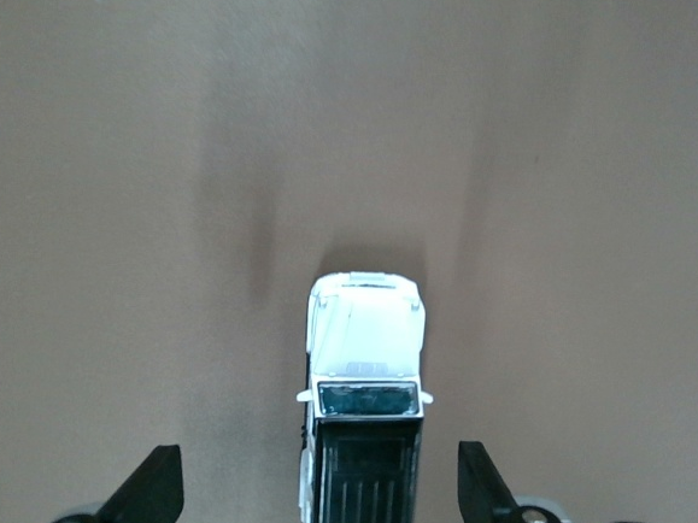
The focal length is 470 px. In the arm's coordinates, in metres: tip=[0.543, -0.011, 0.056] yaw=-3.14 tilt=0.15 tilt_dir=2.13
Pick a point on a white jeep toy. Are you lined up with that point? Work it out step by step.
White jeep toy: at (365, 391)
Spot straight below the gripper: (321, 424)
Error right in the image ~ 0.018 m
Error up in the image ~ 0.008 m
Image right, in the arm's axes = (cos(yaw), sin(yaw)) = (cos(-3.14), sin(-3.14)) = (-1.000, -0.002)
Image up, in the arm's axes = (-sin(yaw), cos(yaw)) = (0.002, -1.000)
Move = error right * image right + error up * image up = 0.018 * (-1.000, -0.002) + 0.008 * (0.002, -1.000) = (-0.018, -0.008) m
New position = tip + move = (0.543, -0.011) + (-0.018, -0.008) = (0.525, -0.019) m
Distance to move = sqrt((-0.018)**2 + (-0.008)**2) = 0.01970 m
Lined up (within 0.02 m)? 0.01970 < 0.02, so yes
